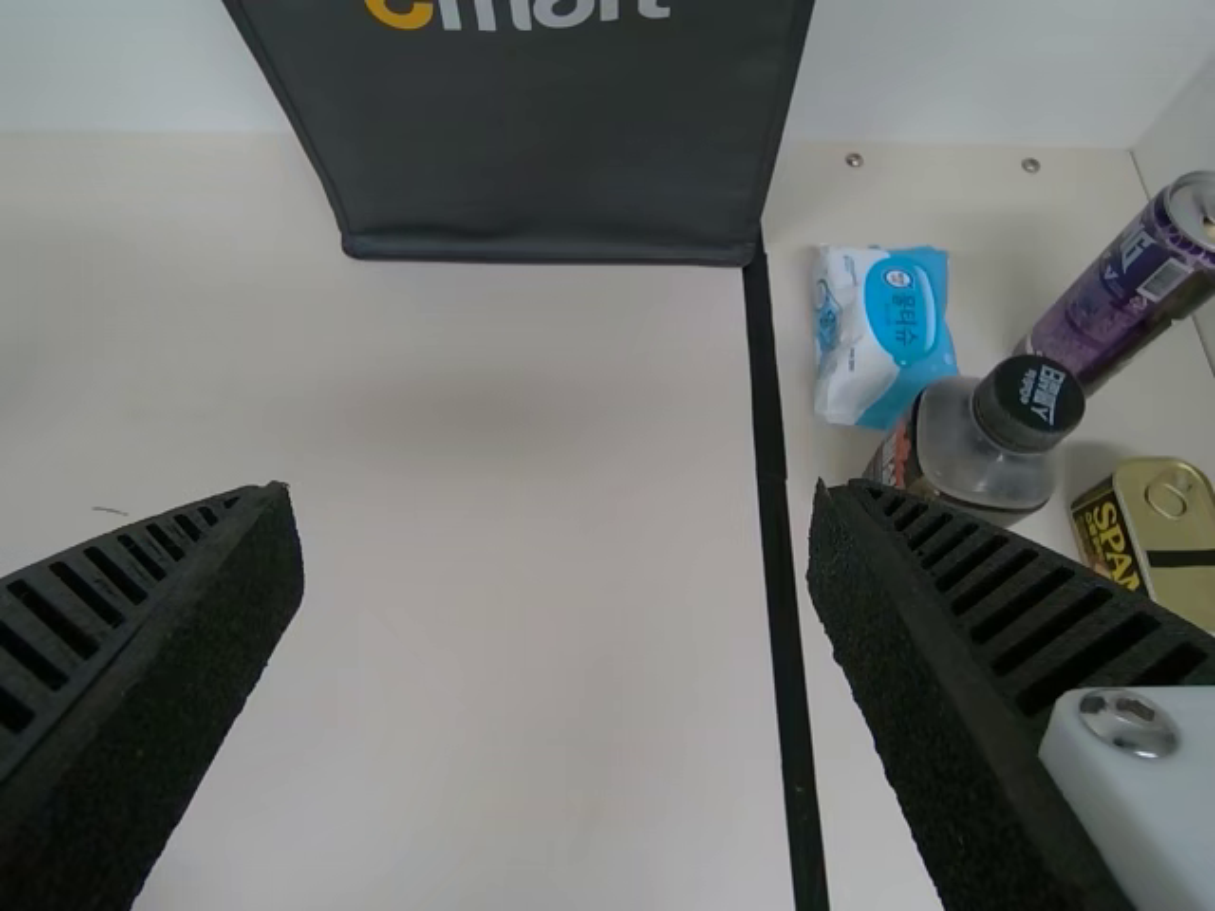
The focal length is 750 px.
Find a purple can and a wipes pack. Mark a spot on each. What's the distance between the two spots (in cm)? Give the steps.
Purple can: pixel (1140, 276), depth ≈ 40.0 cm
Wipes pack: pixel (883, 333), depth ≈ 45.8 cm
Difference across the image ≈ 12.1 cm
Depth difference = 45.8 - 40.0 = 5.8 cm
Straight-line distance = √(difference across the image² + depth difference²) = √(12.1² + 5.8²) = 13.4 cm
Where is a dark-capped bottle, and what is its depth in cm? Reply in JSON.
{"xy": [978, 458], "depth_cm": 33.4}
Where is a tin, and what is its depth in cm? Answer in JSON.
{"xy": [1158, 534], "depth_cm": 41.8}
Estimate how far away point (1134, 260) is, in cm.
40.1
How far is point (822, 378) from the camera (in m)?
0.47
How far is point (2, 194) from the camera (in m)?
0.57
